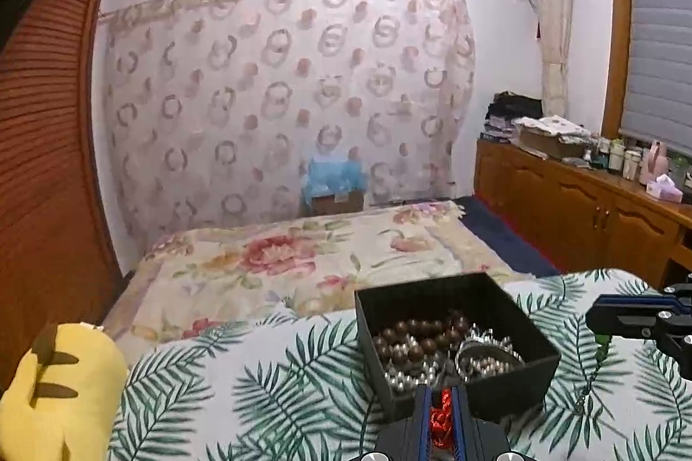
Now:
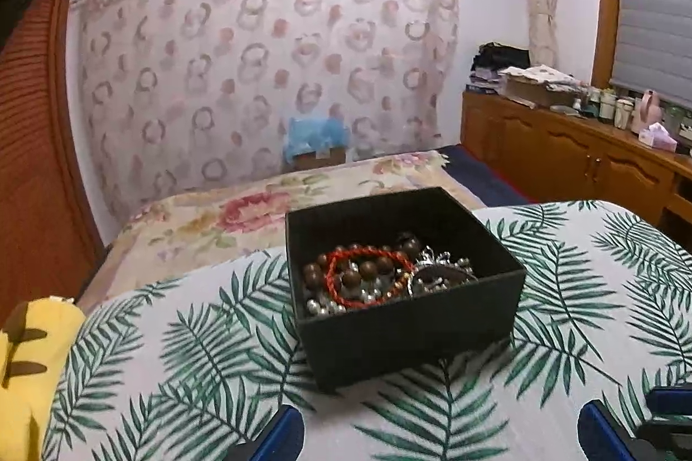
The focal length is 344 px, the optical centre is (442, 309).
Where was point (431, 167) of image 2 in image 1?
[448, 218]
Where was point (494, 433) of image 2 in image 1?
out of view
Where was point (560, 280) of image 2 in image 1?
[581, 351]
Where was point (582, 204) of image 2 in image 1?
[597, 274]
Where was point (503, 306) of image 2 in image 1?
[541, 382]
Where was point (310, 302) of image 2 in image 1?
[386, 376]
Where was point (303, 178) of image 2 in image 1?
[325, 223]
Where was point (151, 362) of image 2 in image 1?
[225, 414]
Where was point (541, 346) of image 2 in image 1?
[567, 409]
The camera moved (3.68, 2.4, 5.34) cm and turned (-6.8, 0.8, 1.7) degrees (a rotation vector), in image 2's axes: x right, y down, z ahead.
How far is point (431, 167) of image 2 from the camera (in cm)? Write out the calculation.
Same point in image 1: (448, 218)
Lens distortion: too large to triangulate
Estimated depth ≈ 128.6 cm
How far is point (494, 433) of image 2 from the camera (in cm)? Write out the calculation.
Same point in image 1: out of view, so can't triangulate
Estimated depth ≈ 17.5 cm
